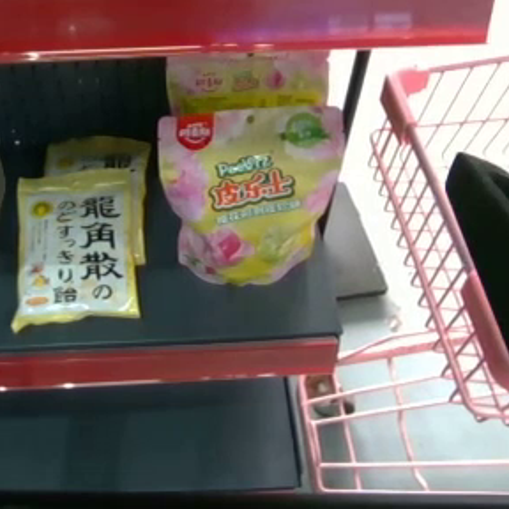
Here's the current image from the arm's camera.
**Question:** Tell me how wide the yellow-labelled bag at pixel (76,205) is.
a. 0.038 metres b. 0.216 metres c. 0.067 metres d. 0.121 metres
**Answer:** d. 0.121 metres

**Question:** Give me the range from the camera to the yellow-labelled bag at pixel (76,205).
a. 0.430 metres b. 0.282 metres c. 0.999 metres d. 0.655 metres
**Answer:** d. 0.655 metres

